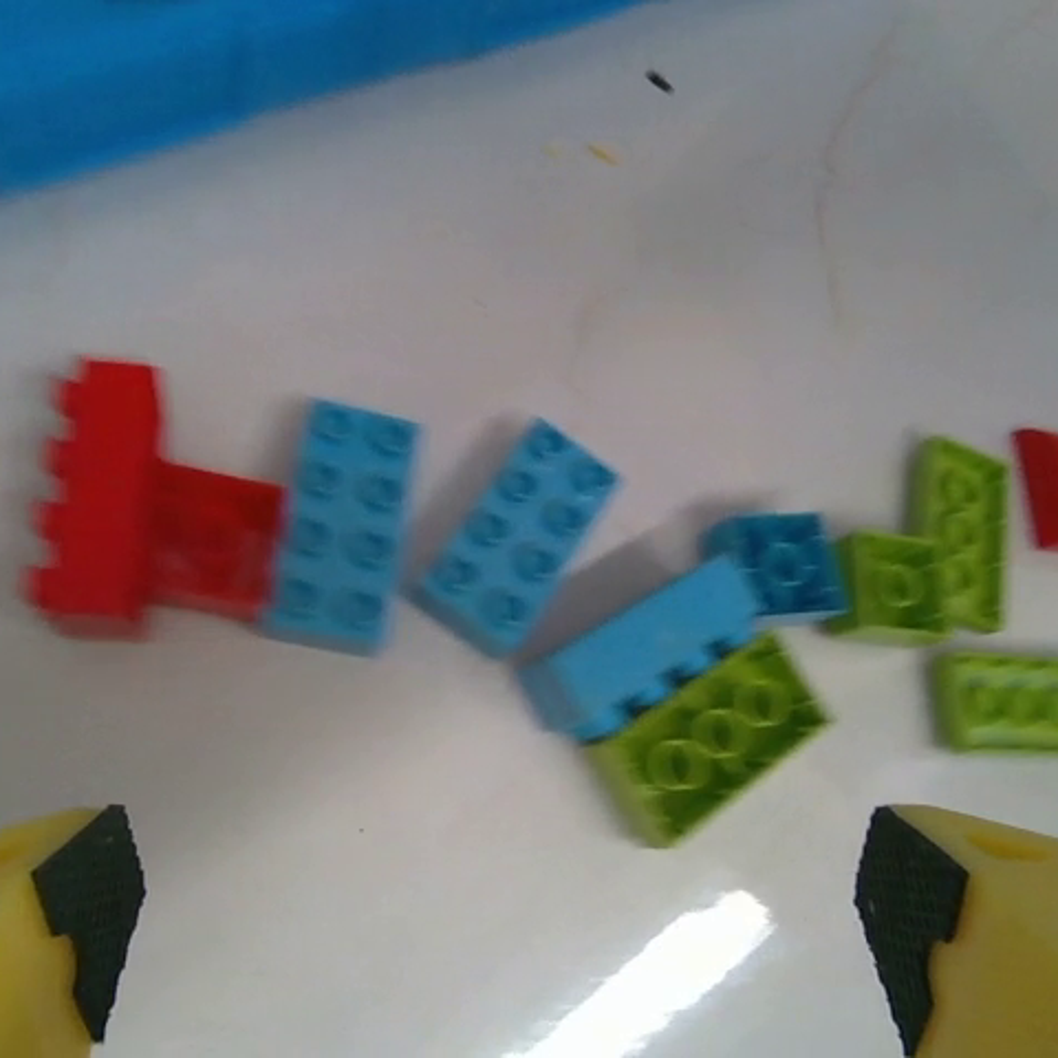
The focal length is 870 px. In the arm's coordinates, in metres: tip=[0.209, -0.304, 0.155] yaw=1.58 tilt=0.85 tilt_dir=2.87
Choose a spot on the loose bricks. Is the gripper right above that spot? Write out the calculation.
Loose bricks: at (516, 536)
Going straight down, the gripper lands at: (332, 853)
Offset right in the image ≈ 0.043 m
Offset up in the image ≈ 0.082 m
Image right, in the arm's axes = (cos(yaw), sin(yaw)) = (cos(1.58), sin(1.58)) = (-0.009, 1.000)
Image up, in the arm's axes = (-sin(yaw), cos(yaw)) = (-1.000, -0.009)
Move = offset right × image right + offset up × image up = 0.043 × (-0.009, 1.000) + 0.082 × (-1.000, -0.009) = (-0.082, 0.042) m
Target = tip + move = (0.209, -0.304) + (-0.082, 0.042) = (0.127, -0.262) m
Length of the move = √((-0.082)² + 0.042²) = 0.092 m
Lined up (within 0.02 m)? 0.092 ≥ 0.02, so no
